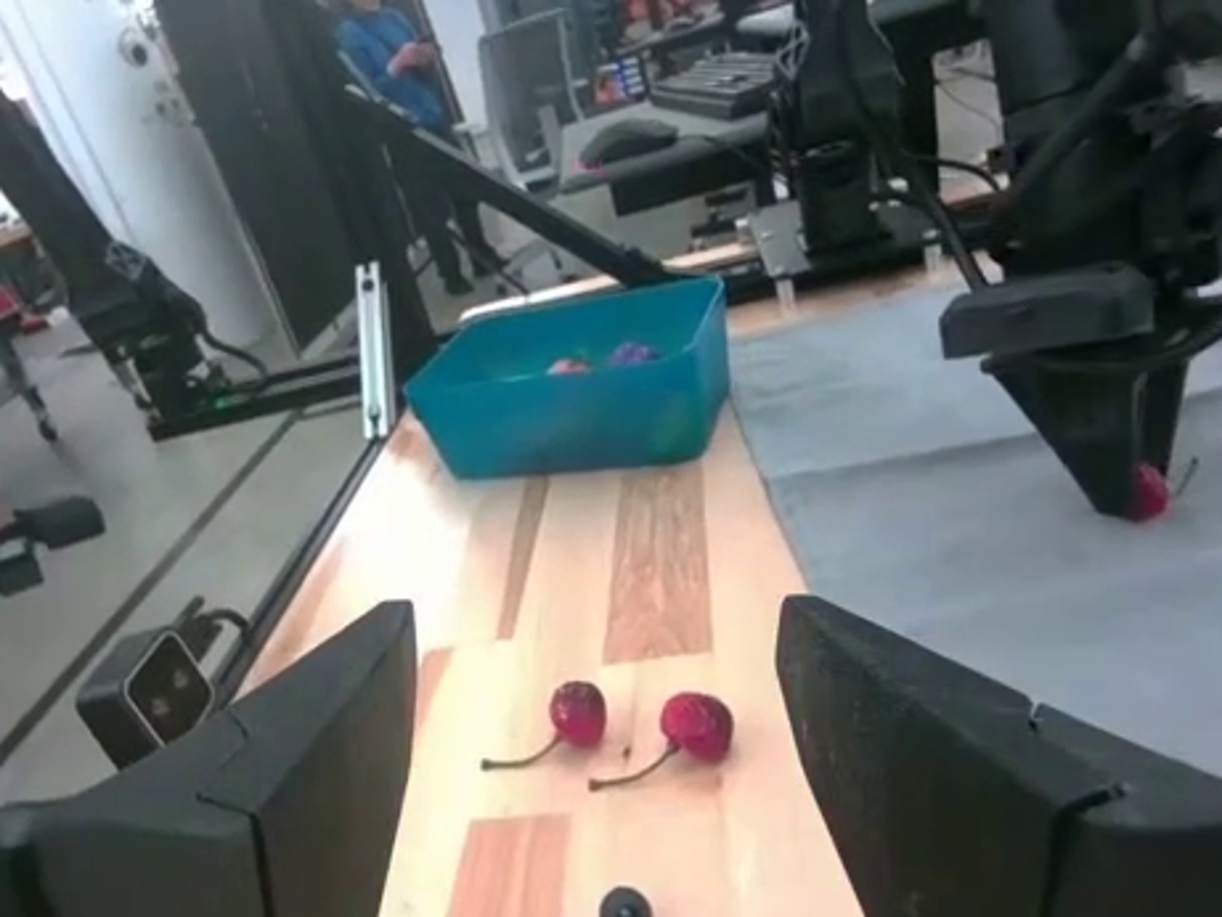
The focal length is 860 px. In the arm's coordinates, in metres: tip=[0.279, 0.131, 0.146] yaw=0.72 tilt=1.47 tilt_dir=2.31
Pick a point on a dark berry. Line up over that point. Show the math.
Dark berry: at (626, 913)
Spot straight below the gripper: below the picture
Gap right in the picture ≈ -0.020 m
Gap up in the picture ≈ 0.079 m
Picture right, in the arm's axes = (cos(yaw), sin(yaw)) = (cos(0.72), sin(0.72)) = (0.752, 0.659)
Picture up, in the arm's axes = (-sin(yaw), cos(yaw)) = (-0.659, 0.752)
Move = gap right * picture right + gap up * picture up = -0.020 * (0.752, 0.659) + 0.079 * (-0.659, 0.752) = (-0.067, 0.046) m
Goal = tip + move = (0.279, 0.131) + (-0.067, 0.046) = (0.212, 0.177) m
Distance to move = sqrt((-0.067)^2 + 0.046^2) = 0.081 m
Lined up to begin with (within 0.02 m)? 0.081 >= 0.02, so no
